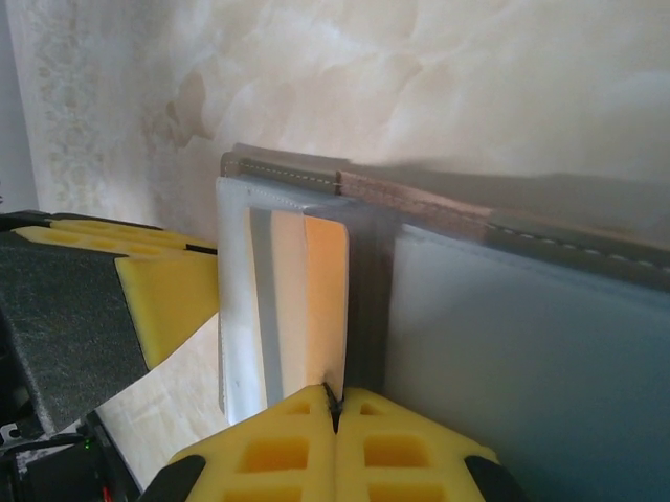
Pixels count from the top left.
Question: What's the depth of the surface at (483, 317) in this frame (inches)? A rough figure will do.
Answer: 3 inches

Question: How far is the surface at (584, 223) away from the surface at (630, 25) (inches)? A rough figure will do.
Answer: 1 inch

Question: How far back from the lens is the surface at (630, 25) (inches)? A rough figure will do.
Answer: 2 inches

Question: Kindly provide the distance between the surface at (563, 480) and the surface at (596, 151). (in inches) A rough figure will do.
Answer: 2 inches

